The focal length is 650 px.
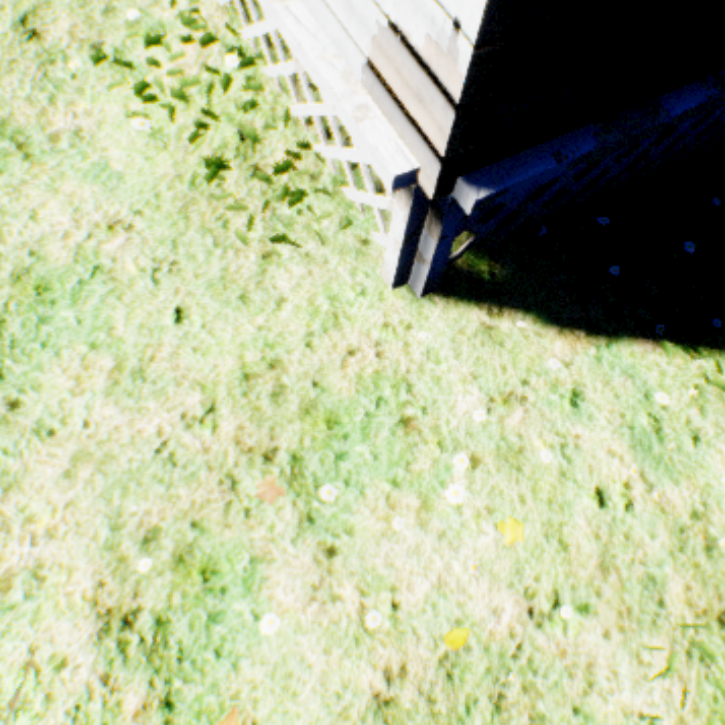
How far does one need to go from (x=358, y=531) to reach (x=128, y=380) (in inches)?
45.3

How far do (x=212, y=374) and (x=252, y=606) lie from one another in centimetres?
95

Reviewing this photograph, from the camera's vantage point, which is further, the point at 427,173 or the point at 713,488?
the point at 713,488

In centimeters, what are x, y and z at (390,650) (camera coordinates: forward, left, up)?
(245, -13, -101)

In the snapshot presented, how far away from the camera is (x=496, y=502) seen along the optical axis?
2676 mm

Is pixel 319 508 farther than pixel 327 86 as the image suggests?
Yes

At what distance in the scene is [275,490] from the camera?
2.72m

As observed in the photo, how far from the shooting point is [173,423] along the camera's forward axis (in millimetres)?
2870

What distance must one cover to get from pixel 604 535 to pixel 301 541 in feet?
3.96

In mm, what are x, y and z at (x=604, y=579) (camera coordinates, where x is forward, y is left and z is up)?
(2565, -974, -853)

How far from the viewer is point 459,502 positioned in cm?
264

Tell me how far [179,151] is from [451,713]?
109 inches

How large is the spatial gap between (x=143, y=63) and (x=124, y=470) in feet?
7.08

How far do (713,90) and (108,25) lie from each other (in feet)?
10.4

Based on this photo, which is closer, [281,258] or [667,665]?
[667,665]

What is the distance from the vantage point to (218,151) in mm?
3372

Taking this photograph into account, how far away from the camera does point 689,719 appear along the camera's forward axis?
7.83 ft

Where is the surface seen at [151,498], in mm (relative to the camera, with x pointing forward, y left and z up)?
(2768, 781, -503)

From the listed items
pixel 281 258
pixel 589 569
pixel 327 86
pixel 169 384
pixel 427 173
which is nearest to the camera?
pixel 427 173

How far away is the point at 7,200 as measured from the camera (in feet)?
10.6

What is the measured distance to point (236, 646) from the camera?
2.47 m

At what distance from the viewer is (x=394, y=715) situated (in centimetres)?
238

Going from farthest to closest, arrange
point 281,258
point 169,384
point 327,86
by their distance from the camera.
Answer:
point 281,258 → point 169,384 → point 327,86
